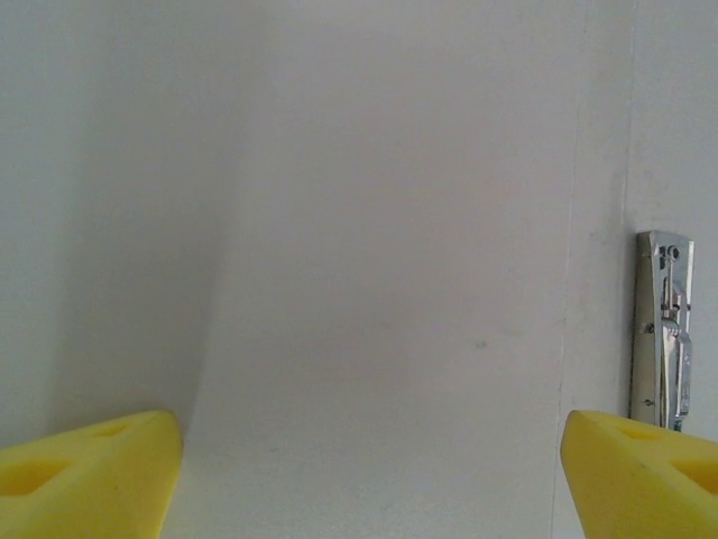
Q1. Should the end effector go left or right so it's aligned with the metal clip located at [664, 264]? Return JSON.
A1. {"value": "right"}

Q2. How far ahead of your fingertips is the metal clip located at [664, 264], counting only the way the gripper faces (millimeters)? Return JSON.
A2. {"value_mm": 73}

